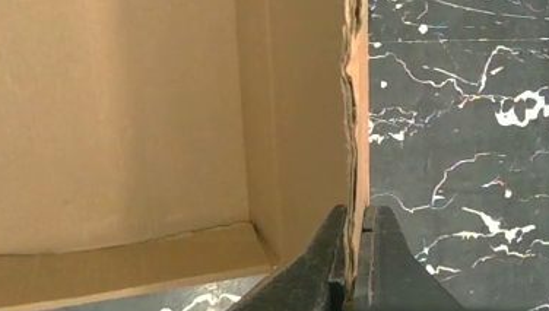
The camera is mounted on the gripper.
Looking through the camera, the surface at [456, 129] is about 17 inches away.
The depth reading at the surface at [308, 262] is 4 inches.
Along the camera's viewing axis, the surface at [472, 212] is 17 inches out.
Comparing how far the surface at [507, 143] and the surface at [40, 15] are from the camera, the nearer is the surface at [40, 15].
